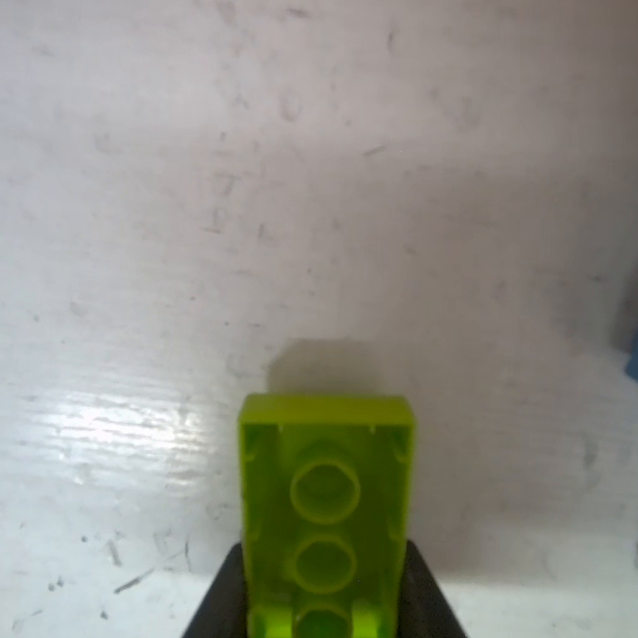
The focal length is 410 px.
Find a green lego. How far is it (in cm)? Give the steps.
Pixel: (326, 474)
Endpoints: (243, 546), (404, 546)
Apparent span = 404 - 243 = 161 px
Real span ≈ 3.1 cm
Distance = focal length * real span / apparent span = 410 * 3.1 / 161 = 7.9 cm
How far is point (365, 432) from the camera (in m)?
0.077
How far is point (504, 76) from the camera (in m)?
0.070
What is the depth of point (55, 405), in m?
0.086
